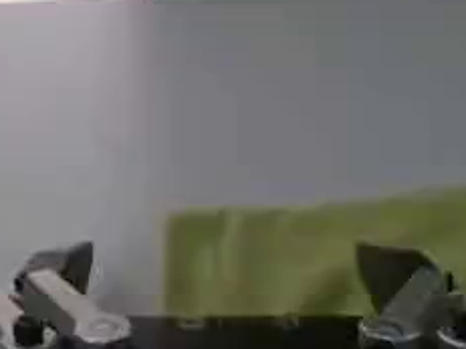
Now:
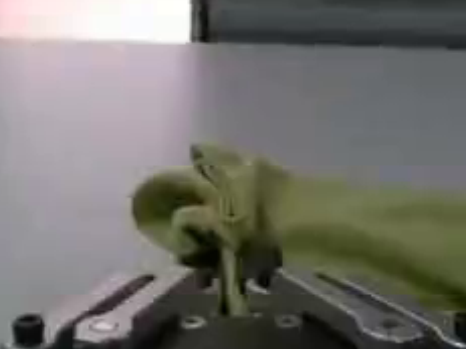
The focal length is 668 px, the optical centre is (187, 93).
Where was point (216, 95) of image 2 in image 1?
[194, 114]
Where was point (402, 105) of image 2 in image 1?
out of view
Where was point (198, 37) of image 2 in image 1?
out of view
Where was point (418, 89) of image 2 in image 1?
out of view
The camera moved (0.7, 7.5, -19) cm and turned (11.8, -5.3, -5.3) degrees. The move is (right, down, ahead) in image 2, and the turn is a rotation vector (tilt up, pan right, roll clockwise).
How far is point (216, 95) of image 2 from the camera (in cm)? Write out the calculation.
Same point in image 1: (194, 114)
Lens distortion: small
Without the rotation = (194, 114) rotated by (-11.8, 5.3, 5.3) degrees = (249, 259)
Shift in y = 259 − 95 = 164 px
Pixels from centre = 259 − 93 = 166 px
Depth = (focal length × move down − pixels from centre × move ahead) ÷ shift = (668 × 7.5 − 166 × (-19)) ÷ 164 = (5010 − (-3154)) ÷ 164 = 8164 ÷ 164 = 49.8 cm
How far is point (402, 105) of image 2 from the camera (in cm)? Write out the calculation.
Same point in image 1: out of view, so can't triangulate
Depth by eye ≈ 49.2 cm
